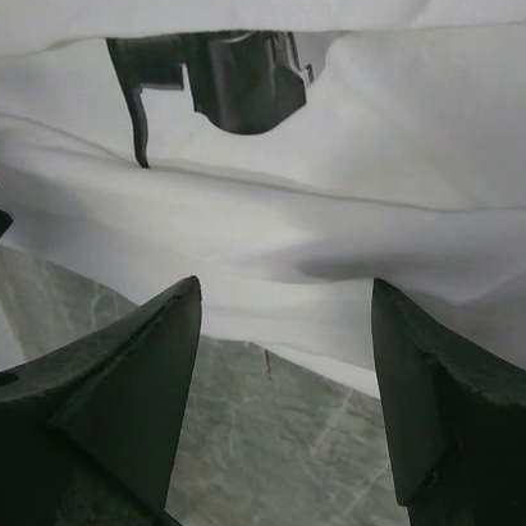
- Forward distance along the gripper's pointing direction, fingertips to the white cloth at [506, 170] (centimetres)? Return JSON.
- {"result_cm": 0.8}
- Would the tool's pointing direction hit within 5 centimetres of the white cloth at [506, 170]? Return JSON.
- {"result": false}
